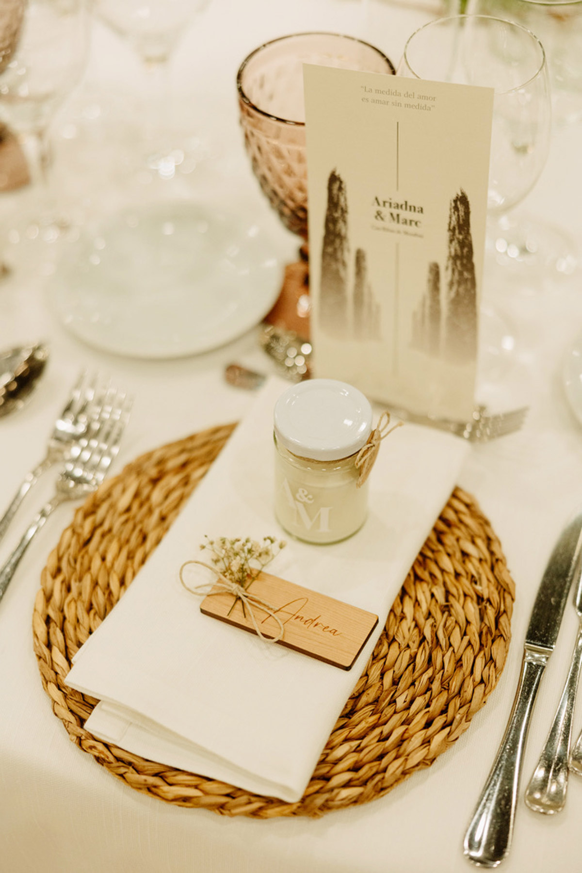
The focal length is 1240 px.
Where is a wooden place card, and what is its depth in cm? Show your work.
Position in the image: (299, 620)
Edges: (207, 595), (367, 637)
Apparent span = √((367 - 207)² + (637 - 595)²) = 165 px
True span ≈ 10.7 cm
Distance = focal length · true span / apparent span = 1240 · 10.7 / 165 = 80.4 cm
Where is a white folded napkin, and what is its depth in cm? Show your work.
Position in the image: (231, 669)
Edges: (140, 752), (416, 428)
Apparent span = √((416 - 140)² + (752 - 428)²) = 426 px
True span ≈ 27.2 cm
Distance = focal length · true span / apparent span = 1240 · 27.2 / 426 = 79.2 cm
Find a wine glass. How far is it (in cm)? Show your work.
Position in the image: (510, 133)
Edges: (484, 17), (505, 400)
Apparent span = √((505 - 484)² + (400 - 17)²) = 384 px
True span ≈ 27.6 cm
Distance = focal length · true span / apparent span = 1240 · 27.6 / 384 = 89.1 cm
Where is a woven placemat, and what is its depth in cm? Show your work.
Position in the image: (382, 701)
Edges: (40, 589), (494, 680)
Apparent span = √((494 - 40)² + (680 - 589)²) = 463 px
True span ≈ 30.7 cm
Distance = focal length · true span / apparent span = 1240 · 30.7 / 463 = 82.2 cm
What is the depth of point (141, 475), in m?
0.925
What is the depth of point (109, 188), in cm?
123.7
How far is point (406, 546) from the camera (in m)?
0.848
